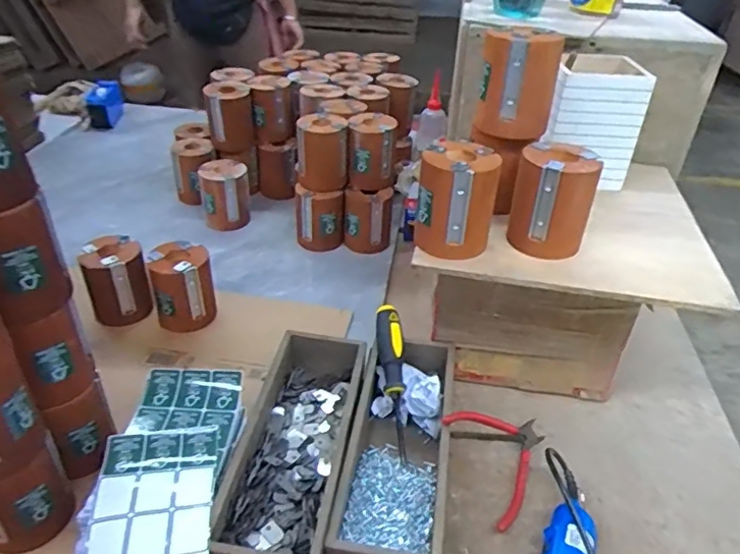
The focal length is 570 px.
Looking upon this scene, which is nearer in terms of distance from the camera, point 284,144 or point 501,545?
point 501,545

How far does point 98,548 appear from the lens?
0.473 meters

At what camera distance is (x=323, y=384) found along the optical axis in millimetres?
699

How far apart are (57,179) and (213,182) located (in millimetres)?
370

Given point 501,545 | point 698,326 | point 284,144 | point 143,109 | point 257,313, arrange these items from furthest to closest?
point 698,326 > point 143,109 > point 284,144 > point 257,313 > point 501,545

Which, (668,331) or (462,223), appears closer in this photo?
(462,223)

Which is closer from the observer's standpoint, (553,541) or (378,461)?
(553,541)

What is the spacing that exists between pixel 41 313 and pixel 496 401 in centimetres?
50.4

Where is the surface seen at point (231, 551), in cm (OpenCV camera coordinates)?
(-11.3, 22.4, 46.4)

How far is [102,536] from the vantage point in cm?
48.0

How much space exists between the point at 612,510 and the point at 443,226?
339mm

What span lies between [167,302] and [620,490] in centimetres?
59.1

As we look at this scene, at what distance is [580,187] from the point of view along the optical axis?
55.5 cm

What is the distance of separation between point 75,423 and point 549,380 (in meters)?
0.533

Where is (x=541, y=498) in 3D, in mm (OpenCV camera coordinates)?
(180, 232, 595)

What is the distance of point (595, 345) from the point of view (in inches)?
25.91

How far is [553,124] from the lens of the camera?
701 mm

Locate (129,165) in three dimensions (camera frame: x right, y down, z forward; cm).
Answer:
(-51.8, -24.1, 122.8)

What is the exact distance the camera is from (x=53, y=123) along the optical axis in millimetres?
1355

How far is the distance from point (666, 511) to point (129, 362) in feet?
2.151

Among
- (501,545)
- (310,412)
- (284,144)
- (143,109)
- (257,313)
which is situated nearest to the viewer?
(501,545)

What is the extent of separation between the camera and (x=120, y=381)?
2.467 ft

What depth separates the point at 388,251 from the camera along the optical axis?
0.954 meters
